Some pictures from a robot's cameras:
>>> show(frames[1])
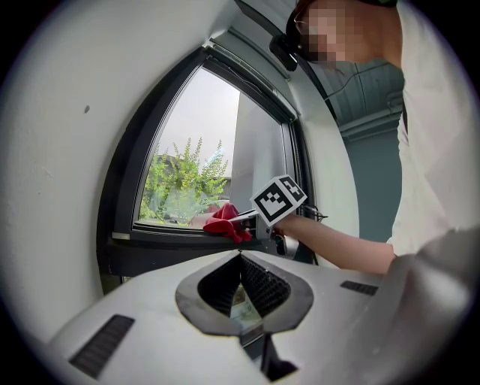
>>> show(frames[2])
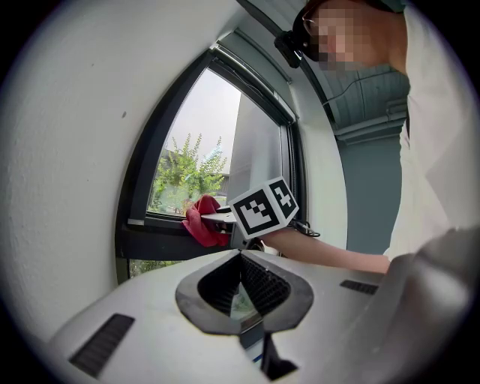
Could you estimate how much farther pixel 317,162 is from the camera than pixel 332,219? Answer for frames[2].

roughly 11.5 cm

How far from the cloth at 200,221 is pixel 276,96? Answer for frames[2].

roughly 84.3 cm

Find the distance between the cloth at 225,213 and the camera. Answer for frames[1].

roughly 30.0 cm

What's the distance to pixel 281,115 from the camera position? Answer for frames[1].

roughly 65.5 cm

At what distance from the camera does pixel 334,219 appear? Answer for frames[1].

roughly 46.8 cm

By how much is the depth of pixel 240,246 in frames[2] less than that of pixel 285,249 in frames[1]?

4.3 cm

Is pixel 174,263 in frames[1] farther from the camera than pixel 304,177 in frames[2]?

no

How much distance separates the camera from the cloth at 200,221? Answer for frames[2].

roughly 23.6 cm

